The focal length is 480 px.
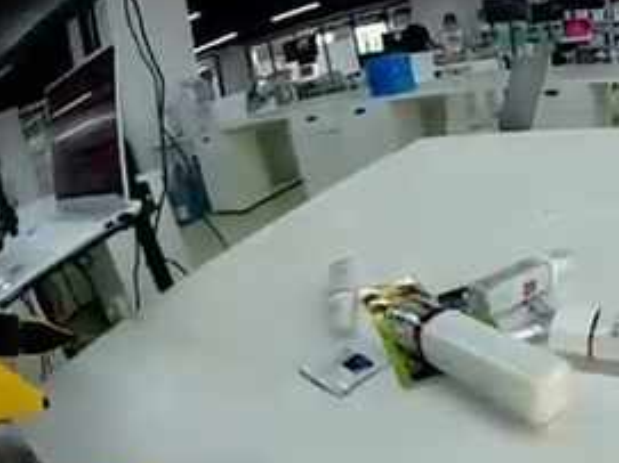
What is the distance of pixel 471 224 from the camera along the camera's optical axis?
2.019 feet

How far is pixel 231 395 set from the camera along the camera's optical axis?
0.412 m

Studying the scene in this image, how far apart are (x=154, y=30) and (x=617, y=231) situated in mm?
4762

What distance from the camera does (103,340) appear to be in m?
0.609

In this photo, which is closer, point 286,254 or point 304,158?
point 286,254

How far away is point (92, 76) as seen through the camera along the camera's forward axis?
687mm

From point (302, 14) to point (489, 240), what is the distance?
226.99 inches

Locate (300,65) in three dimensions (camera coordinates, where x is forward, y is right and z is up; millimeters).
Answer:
(5611, -192, 1995)

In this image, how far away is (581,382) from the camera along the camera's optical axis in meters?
0.287

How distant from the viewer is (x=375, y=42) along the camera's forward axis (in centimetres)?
546.8

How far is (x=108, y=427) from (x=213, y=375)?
0.403 feet

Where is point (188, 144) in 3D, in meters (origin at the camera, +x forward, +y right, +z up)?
(4.079, -1.081, 0.744)

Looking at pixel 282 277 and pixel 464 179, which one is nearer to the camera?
pixel 282 277

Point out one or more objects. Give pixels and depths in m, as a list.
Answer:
- green-and-gold pack (407, 366): 0.372 m

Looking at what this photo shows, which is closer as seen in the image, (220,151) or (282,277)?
(282,277)

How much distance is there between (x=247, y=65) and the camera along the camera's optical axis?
5740 mm

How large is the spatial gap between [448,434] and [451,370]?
5.3 centimetres

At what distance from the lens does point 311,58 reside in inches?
220.35
